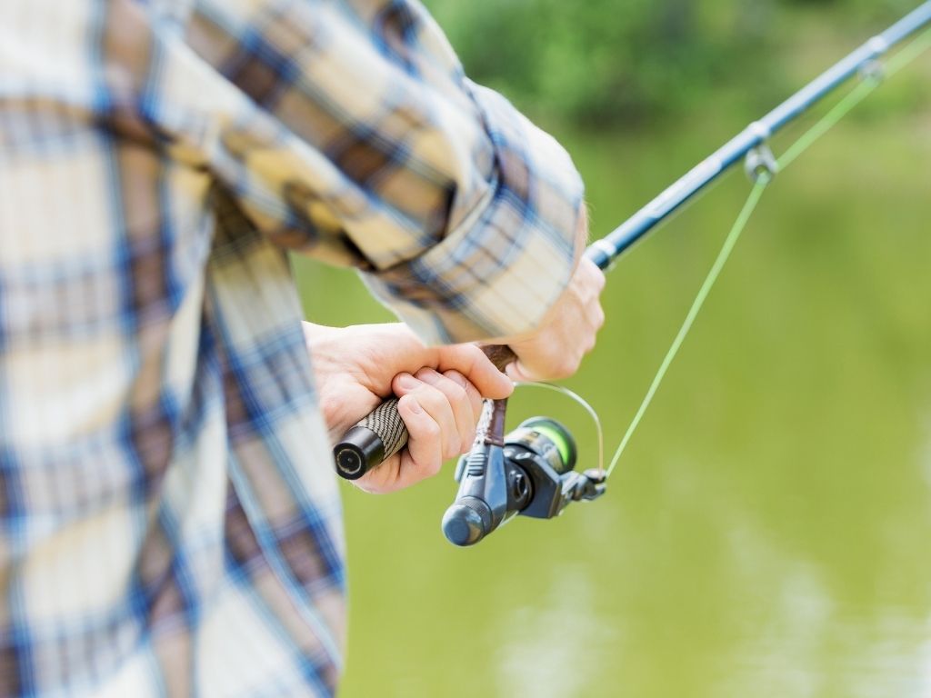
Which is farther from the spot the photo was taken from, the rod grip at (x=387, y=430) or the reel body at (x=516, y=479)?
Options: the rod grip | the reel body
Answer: the reel body
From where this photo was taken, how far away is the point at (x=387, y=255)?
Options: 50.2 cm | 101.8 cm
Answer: 101.8 cm
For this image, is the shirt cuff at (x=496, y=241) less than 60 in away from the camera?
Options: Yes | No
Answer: Yes
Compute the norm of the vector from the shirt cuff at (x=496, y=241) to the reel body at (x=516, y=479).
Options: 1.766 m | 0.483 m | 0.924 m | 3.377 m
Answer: 0.483 m
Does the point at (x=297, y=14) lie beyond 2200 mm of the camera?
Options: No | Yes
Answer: No
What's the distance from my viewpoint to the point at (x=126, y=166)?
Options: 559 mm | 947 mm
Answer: 947 mm
